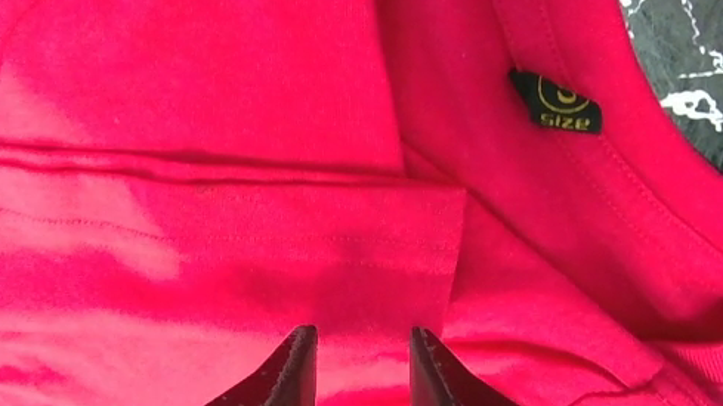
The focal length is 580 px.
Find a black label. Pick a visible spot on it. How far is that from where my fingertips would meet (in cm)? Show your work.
Where the fingertips would meet: pixel (361, 343), depth ≈ 14.9 cm
Black label: pixel (558, 107), depth ≈ 13.1 cm
Ahead = object depth - fingertip depth = 13.1 - 14.9 = -1.8 cm
Right of the fingertips ≈ 4.5 cm
Down from the fingertips ≈ -5.6 cm
Total distance = √(ahead² + right² + down²) = √((-1.8)² + 4.5² + (-5.6)²) = 7.4 cm
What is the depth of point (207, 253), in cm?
16.1
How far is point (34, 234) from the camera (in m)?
0.167
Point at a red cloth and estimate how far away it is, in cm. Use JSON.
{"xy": [195, 132], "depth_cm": 14.7}
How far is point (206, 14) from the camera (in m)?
0.130
